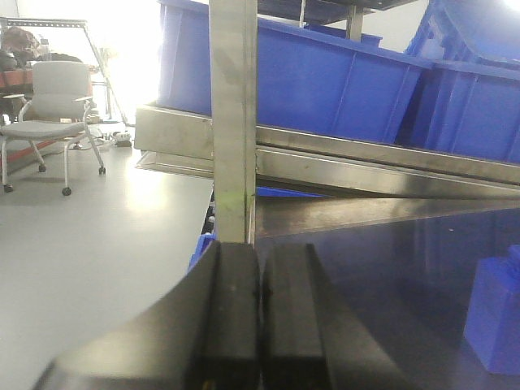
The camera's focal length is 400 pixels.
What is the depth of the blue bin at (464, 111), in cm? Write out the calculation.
True size ≈ 14.6 cm
Endpoints: (458, 154), (472, 64)
Size in pixels = √((472 - 458)² + (154 - 64)²) = 91 px
Distance from the camera = focal length × true size / size in pixels = 400 × 14.6 / 91 = 64.2 cm
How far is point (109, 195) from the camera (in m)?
2.498
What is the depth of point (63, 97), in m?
2.925
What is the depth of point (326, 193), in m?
0.633
